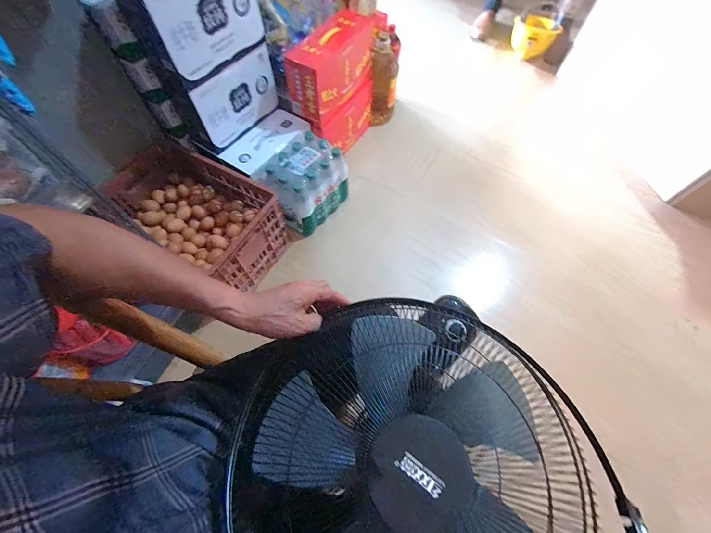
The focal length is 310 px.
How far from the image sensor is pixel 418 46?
1.51 meters

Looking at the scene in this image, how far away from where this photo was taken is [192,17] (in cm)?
71.5

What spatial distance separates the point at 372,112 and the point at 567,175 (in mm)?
889

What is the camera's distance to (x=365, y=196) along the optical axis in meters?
1.17

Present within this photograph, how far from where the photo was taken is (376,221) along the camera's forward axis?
121.4cm

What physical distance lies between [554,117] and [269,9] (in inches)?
61.34

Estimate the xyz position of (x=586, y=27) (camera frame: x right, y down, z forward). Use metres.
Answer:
(1.033, -1.070, 1.405)

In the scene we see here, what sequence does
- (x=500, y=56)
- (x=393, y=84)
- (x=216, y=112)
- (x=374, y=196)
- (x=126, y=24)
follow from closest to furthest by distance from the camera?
1. (x=126, y=24)
2. (x=216, y=112)
3. (x=374, y=196)
4. (x=393, y=84)
5. (x=500, y=56)

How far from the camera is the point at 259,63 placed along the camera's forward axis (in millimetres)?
946

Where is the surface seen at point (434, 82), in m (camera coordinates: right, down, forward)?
(0.359, -0.838, 1.433)

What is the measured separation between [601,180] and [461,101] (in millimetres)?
702

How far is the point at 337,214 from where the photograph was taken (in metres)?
1.19

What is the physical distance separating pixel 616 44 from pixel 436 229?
1195 mm

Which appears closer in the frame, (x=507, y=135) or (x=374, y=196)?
(x=374, y=196)

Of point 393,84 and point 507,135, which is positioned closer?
point 393,84

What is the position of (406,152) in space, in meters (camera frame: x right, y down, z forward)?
(0.214, -0.483, 1.326)

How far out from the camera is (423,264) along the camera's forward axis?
127.4 cm

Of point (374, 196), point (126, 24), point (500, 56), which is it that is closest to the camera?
point (126, 24)

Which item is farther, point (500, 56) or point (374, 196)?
point (500, 56)

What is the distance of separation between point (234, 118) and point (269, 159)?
0.17m

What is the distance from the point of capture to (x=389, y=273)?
1.29 metres

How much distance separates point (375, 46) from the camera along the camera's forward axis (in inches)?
46.03

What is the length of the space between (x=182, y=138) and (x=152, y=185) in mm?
179
